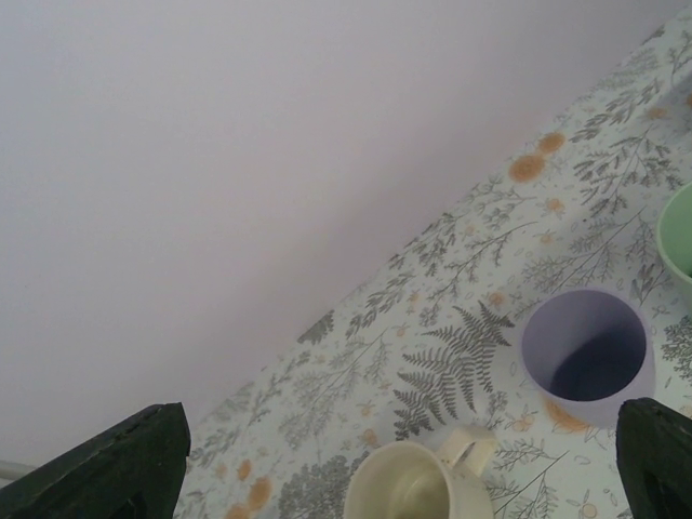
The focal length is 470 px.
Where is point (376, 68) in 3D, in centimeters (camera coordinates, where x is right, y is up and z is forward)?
(2.9, 17.5, 42.6)

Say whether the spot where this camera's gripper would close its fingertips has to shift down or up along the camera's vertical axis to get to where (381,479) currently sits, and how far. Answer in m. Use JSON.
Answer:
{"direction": "down", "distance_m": 0.139}

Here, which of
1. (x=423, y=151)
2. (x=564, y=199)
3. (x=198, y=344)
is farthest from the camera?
(x=198, y=344)

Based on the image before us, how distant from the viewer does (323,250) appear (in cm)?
52.7

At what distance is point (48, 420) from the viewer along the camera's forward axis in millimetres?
531

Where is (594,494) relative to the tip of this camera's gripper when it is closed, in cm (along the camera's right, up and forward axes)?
(16.6, -13.4, 22.2)

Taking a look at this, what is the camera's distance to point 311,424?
50.5 centimetres

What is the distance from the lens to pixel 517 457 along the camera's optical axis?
0.362 metres

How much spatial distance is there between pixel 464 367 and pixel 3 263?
410 mm

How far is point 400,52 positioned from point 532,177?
7.83 inches

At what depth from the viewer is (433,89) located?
455 mm

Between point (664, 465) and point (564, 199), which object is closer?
point (664, 465)

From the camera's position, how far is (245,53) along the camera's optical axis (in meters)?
0.383

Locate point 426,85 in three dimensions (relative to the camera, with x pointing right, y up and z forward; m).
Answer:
(0.080, 0.170, 0.453)

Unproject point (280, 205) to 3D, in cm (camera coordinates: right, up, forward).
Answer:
(-6.4, 5.4, 47.6)

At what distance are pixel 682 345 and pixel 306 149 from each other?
35.8 centimetres

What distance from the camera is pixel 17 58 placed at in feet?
1.113

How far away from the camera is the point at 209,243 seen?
47.4 cm

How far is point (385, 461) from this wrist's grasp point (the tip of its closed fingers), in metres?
0.289

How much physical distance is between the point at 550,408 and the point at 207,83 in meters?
0.383

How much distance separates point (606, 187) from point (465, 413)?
25.7cm

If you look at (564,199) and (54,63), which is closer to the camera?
(54,63)

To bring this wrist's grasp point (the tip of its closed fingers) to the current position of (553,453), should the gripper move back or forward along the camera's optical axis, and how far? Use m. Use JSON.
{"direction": "forward", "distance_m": 0.253}

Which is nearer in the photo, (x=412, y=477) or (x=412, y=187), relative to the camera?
(x=412, y=477)

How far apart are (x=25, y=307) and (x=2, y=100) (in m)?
0.190

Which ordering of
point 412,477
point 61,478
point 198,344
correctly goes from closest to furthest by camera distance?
point 61,478, point 412,477, point 198,344

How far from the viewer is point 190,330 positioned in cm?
52.8
